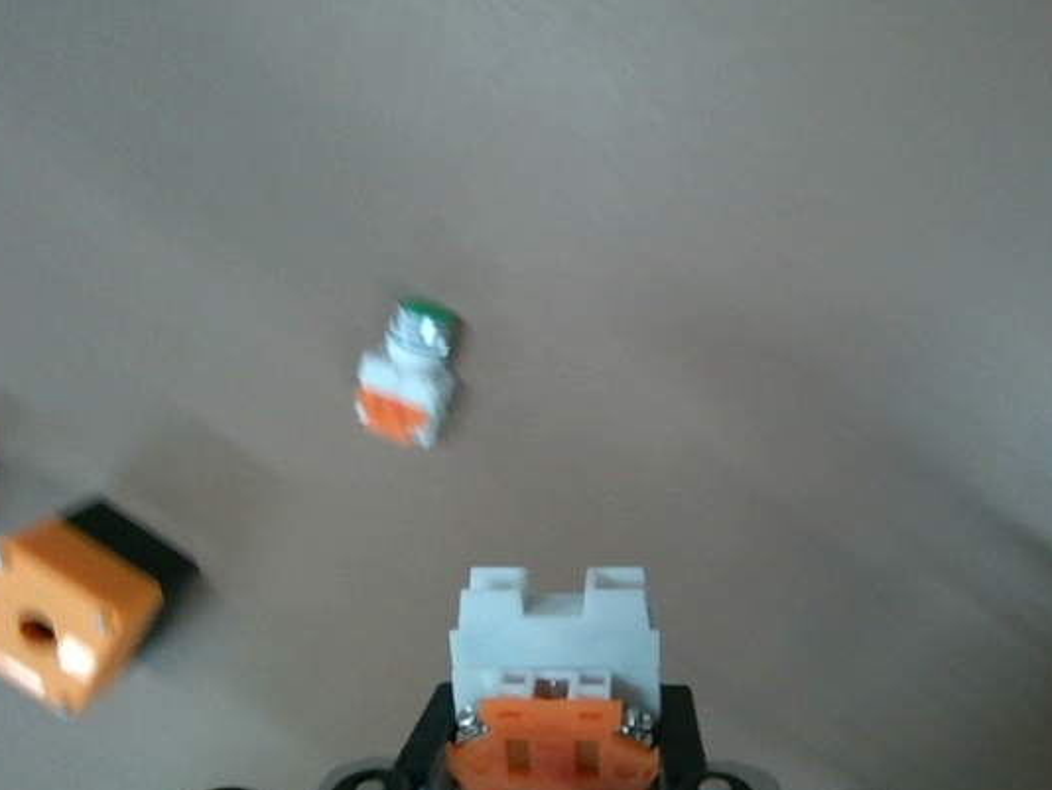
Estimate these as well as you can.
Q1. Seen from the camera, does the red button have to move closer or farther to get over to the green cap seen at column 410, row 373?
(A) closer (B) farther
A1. B

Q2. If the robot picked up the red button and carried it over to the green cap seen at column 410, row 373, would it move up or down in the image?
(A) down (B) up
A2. B

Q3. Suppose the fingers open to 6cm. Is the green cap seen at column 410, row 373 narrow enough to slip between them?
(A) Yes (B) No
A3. A

